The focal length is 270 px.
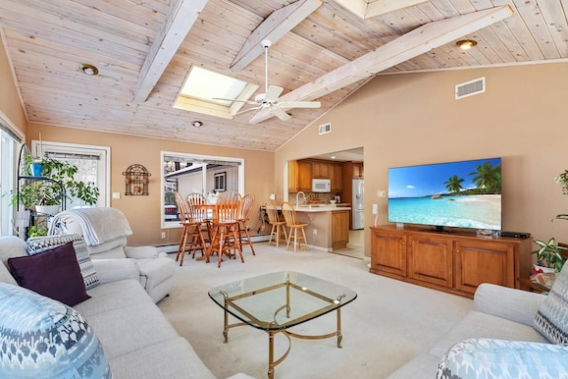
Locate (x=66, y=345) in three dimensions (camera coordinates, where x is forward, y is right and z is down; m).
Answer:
(0.57, -0.44, 0.32)

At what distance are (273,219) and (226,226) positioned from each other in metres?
1.76

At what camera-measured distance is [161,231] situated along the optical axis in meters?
5.48

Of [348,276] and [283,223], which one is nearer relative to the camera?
[348,276]

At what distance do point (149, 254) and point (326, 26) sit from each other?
3.33 meters

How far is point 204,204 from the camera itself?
15.9 feet

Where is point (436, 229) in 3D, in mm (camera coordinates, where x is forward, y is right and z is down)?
(3554, 2027, 528)

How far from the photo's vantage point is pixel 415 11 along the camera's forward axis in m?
2.52

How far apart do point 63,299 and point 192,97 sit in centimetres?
377

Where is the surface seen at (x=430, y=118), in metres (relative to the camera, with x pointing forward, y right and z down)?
(3.82, 2.09, -1.01)

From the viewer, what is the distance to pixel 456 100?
11.6ft

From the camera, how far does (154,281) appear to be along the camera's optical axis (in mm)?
2626

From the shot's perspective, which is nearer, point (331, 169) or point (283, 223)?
point (283, 223)

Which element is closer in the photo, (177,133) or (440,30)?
(440,30)

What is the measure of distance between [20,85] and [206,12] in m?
2.71

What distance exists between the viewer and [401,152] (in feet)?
13.6

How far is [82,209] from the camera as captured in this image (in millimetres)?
2975

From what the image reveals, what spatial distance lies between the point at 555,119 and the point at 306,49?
2912 mm

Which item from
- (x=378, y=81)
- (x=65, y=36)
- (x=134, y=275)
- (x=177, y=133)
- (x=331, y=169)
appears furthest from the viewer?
(x=331, y=169)

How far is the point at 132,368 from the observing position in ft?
3.87

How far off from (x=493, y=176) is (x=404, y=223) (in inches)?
49.6

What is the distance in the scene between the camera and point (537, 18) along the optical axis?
2.18m

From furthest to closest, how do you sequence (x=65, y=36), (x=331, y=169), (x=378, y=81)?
1. (x=331, y=169)
2. (x=378, y=81)
3. (x=65, y=36)
